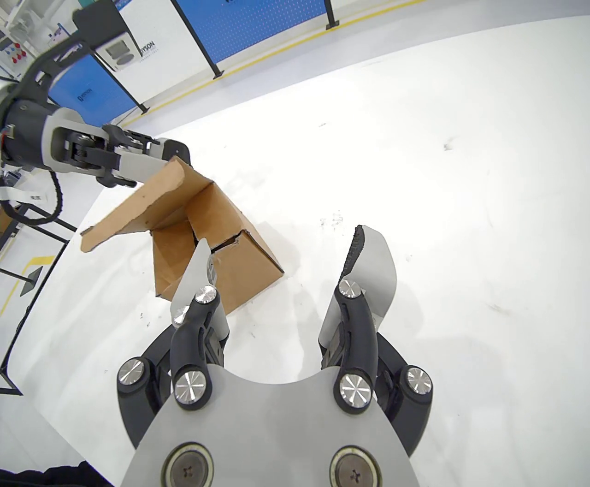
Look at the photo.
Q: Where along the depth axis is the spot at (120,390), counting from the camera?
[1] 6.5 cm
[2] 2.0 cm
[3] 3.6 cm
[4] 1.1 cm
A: 1
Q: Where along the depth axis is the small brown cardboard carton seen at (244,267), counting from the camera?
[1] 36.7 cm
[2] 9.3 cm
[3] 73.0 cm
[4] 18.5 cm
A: 4
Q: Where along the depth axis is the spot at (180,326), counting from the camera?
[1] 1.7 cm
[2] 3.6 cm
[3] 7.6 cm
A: 3
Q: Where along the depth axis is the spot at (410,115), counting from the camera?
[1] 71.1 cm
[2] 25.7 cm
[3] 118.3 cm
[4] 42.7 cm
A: 2
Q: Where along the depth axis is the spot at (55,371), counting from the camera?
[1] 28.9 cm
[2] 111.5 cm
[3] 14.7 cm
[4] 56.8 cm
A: 1
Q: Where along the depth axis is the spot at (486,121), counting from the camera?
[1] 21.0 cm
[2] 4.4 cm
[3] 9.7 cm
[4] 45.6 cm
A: 1
